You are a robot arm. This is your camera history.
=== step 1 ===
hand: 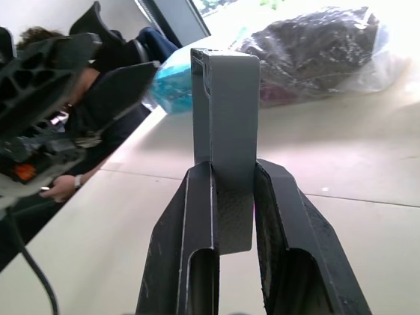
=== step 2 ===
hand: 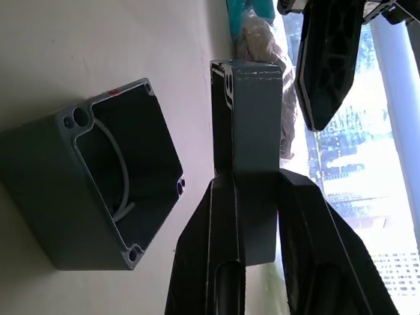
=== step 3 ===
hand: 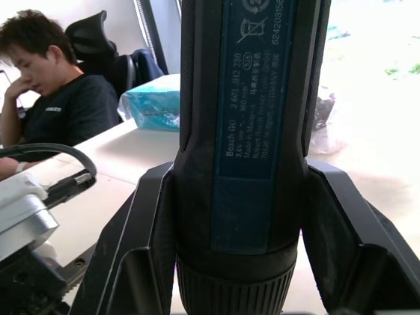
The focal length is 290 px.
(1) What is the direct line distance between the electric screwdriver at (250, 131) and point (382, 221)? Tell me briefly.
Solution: About 3.4 cm apart.
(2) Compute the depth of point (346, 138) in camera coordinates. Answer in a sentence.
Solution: That's 42.2 cm.
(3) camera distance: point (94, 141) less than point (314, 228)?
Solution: No
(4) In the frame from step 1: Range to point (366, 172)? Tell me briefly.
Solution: About 27.7 cm.
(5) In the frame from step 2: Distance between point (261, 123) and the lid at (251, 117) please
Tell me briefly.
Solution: About 0.4 cm.
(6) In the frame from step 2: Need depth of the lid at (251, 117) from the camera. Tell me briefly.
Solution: Approximately 9.1 cm.
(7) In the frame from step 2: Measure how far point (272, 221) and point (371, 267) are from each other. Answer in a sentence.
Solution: I get 4.1 cm.
